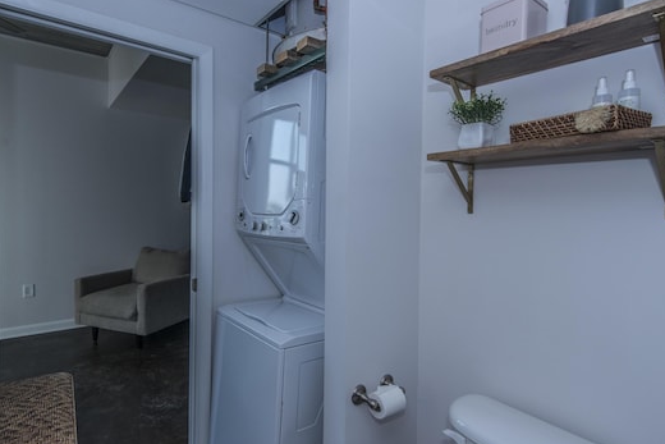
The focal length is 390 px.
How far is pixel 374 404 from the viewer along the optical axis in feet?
4.04

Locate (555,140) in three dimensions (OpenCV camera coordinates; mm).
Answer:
(520, -191, 923)

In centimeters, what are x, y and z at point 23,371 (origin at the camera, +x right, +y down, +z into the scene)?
(-235, 114, 295)

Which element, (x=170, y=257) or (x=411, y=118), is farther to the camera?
(x=170, y=257)

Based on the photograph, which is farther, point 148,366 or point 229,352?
point 148,366

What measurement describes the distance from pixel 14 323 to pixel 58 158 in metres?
1.61

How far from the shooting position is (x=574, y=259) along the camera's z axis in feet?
3.55

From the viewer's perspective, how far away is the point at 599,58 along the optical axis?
1.03 meters

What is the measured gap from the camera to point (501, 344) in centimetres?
124

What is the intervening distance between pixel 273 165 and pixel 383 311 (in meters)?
0.74

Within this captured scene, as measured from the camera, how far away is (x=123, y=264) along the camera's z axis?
4.22 m

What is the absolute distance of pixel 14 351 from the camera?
330cm

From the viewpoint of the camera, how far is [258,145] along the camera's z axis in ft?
5.62

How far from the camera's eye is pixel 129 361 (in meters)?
3.21

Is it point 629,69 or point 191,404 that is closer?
point 629,69

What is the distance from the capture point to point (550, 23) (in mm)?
1121

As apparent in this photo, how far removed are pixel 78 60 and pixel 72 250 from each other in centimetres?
188

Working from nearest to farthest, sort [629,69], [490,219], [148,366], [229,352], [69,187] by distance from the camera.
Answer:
[629,69], [490,219], [229,352], [148,366], [69,187]

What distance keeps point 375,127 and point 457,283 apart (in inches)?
23.6

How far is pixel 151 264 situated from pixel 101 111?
1.66 m

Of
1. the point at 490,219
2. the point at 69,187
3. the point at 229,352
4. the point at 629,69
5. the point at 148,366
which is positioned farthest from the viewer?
the point at 69,187

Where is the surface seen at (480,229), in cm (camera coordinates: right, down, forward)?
(48, 2, 130)

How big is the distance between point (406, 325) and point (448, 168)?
576 mm
